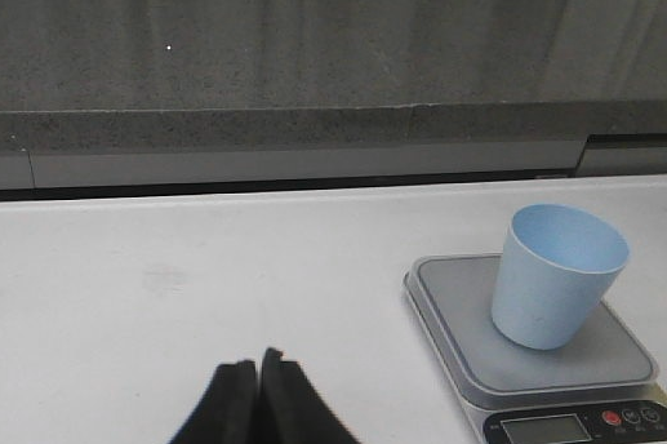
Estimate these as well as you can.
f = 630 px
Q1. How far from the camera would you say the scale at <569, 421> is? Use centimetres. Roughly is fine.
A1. 42 cm

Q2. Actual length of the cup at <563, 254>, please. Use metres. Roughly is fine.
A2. 0.10 m

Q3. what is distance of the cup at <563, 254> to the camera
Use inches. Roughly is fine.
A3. 18 in

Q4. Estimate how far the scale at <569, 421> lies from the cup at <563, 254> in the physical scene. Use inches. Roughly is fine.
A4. 5 in

